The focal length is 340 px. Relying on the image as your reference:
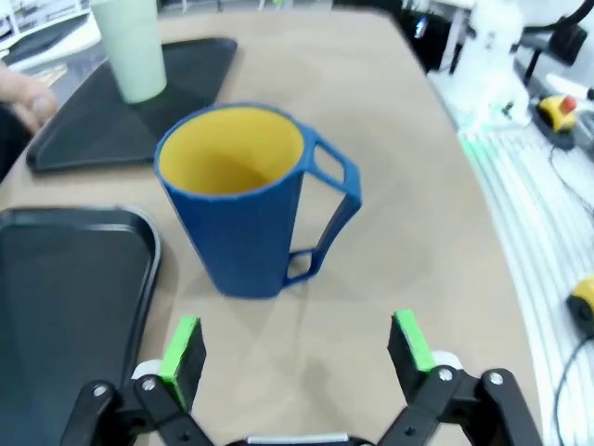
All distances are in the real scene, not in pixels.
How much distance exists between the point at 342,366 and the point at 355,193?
0.375ft

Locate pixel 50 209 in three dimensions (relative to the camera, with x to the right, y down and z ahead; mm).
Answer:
(-247, -19, 274)

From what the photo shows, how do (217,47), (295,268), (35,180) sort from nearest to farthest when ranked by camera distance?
1. (295,268)
2. (35,180)
3. (217,47)

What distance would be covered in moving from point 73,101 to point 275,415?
522 mm

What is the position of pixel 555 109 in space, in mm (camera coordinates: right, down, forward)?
(633, -291, 609)

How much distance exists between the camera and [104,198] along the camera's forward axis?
30.0cm

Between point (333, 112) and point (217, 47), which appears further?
point (217, 47)

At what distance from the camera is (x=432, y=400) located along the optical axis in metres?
0.084

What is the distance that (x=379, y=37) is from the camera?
559 millimetres

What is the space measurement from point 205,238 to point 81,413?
111mm

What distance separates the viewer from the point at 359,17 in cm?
64.1

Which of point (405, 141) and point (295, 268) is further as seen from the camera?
point (405, 141)

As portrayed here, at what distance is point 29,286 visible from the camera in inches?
9.09

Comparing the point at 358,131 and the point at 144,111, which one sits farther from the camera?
the point at 144,111

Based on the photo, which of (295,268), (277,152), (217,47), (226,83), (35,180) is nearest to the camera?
(277,152)

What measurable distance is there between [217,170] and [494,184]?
0.505 meters

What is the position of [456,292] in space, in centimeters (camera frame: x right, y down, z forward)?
(12.5, 5.0, 24.0)

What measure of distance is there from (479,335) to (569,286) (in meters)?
0.327

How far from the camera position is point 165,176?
0.156 m

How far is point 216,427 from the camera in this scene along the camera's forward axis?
0.180m

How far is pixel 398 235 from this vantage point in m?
0.273

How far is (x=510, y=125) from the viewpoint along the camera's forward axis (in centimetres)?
60.5

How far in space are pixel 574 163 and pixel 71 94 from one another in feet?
3.365
